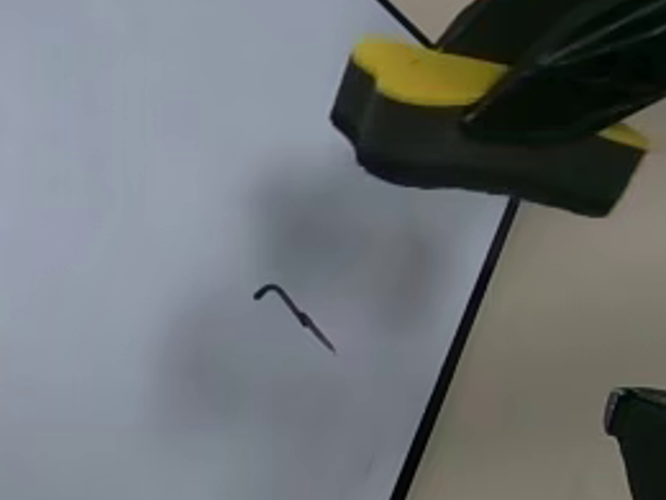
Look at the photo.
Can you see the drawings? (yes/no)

yes

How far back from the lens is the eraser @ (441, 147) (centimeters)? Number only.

21.6

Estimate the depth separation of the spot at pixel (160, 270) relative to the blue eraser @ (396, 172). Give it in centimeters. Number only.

not found

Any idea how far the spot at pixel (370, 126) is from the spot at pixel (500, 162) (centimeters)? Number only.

2.9

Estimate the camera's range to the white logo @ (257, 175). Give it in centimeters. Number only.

no white logo in view

